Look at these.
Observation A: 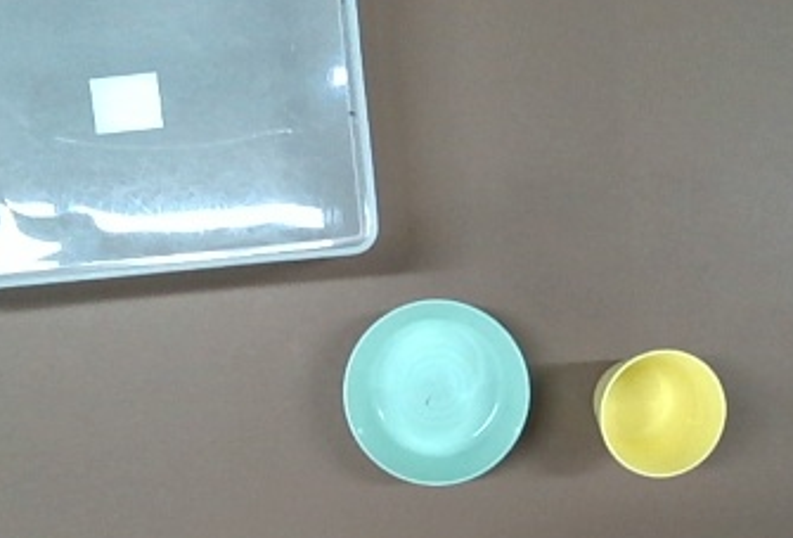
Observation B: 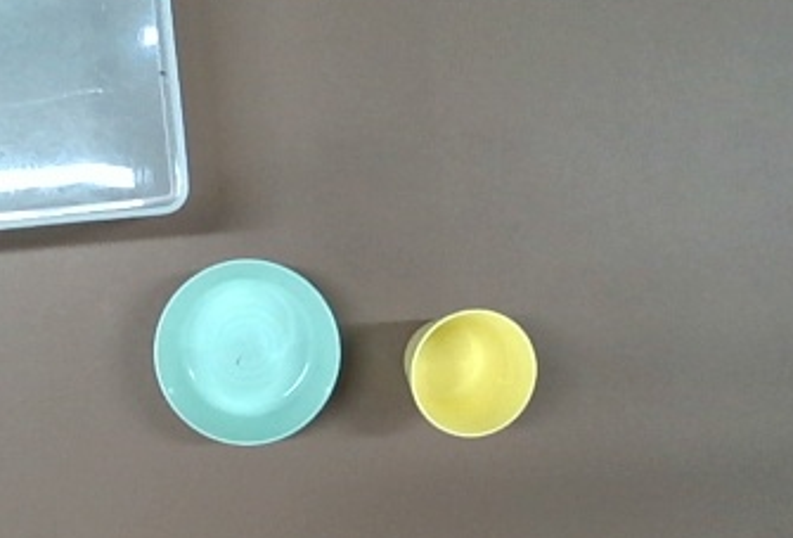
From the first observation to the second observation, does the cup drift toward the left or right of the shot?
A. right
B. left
B. left
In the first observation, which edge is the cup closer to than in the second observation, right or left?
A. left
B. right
B. right
